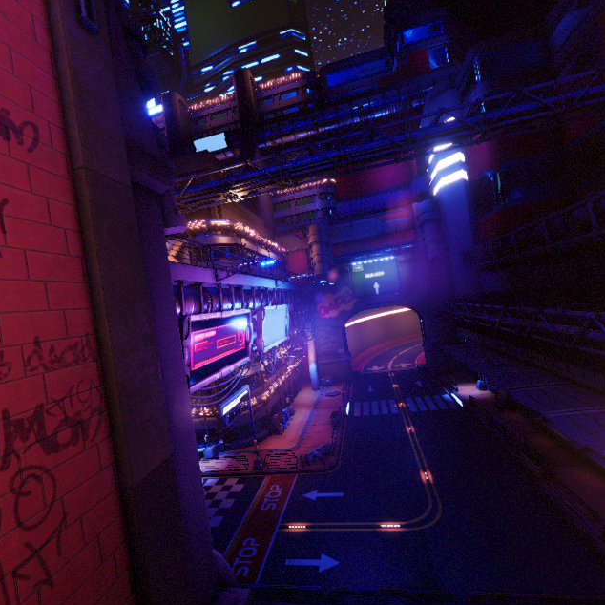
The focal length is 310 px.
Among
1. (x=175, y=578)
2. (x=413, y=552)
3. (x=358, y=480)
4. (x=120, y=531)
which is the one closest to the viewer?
(x=120, y=531)

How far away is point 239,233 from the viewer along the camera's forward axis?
110 feet

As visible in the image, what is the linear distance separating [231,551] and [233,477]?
8217mm

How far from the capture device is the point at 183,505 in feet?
29.2

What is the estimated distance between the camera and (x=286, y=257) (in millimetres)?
53303

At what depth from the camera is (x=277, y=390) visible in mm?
38218

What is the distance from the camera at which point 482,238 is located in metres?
41.3

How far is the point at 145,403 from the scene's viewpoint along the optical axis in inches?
255

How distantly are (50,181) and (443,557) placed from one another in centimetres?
2117

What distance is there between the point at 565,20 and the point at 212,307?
47.1 metres

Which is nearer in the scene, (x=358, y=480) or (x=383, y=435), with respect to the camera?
(x=358, y=480)

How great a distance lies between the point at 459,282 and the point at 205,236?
35.9 m

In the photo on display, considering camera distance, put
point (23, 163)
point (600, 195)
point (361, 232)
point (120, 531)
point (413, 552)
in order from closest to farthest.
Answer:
point (23, 163), point (120, 531), point (413, 552), point (600, 195), point (361, 232)

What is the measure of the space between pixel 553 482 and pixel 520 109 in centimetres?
2472

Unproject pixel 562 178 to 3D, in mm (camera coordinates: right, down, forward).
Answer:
(29789, -14175, 35053)

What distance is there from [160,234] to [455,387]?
39581mm

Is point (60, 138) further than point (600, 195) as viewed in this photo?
No

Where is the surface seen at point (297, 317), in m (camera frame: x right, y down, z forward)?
(-0.66, 1.79, 37.24)

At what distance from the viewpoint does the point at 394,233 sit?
163 ft

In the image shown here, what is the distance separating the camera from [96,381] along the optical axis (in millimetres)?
5795

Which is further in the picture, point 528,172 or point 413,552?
point 528,172

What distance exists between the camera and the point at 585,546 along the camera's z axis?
47.9 ft

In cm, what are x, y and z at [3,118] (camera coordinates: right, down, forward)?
(-479, -294, 489)
